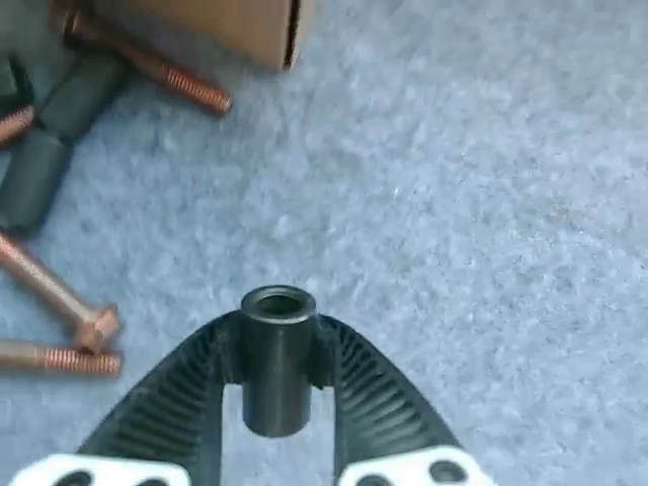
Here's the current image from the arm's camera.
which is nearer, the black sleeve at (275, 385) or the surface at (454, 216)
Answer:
The black sleeve at (275, 385) is in front.
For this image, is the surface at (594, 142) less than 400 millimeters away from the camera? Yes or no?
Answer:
Yes
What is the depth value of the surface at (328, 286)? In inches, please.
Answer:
I'd say 7.2 inches.
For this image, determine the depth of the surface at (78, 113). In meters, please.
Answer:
Close to 0.163 meters.
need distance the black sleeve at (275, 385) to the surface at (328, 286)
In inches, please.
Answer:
Looks like 2.9 inches.
